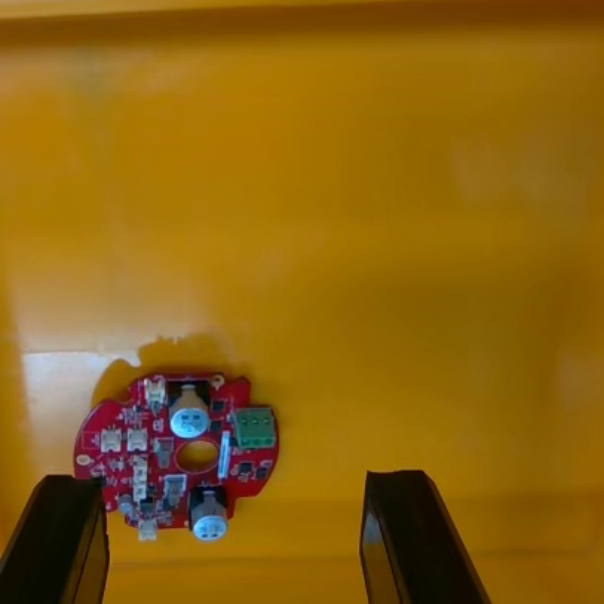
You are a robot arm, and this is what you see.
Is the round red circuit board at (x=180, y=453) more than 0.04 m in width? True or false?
true
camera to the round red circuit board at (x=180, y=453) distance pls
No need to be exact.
26 cm
